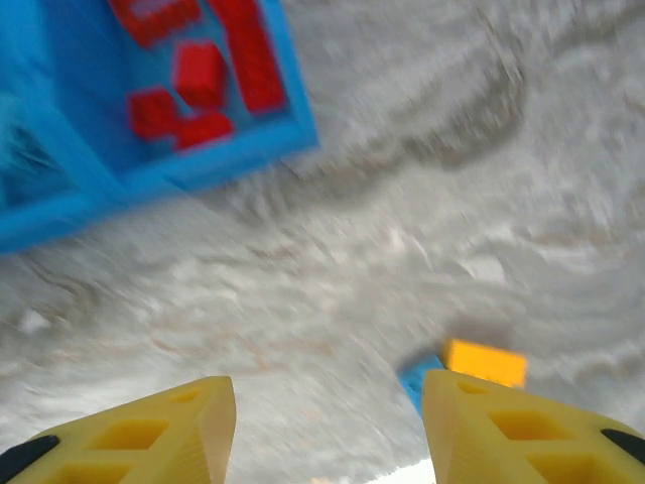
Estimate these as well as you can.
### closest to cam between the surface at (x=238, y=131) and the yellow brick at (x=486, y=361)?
the yellow brick at (x=486, y=361)

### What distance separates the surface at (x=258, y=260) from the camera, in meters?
0.313 m

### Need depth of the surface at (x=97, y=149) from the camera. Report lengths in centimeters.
25.5 cm

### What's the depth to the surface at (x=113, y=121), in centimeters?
29.1 cm

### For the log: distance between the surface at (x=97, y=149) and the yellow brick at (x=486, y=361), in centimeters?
29.0 cm

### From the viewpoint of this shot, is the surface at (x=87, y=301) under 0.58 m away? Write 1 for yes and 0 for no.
1

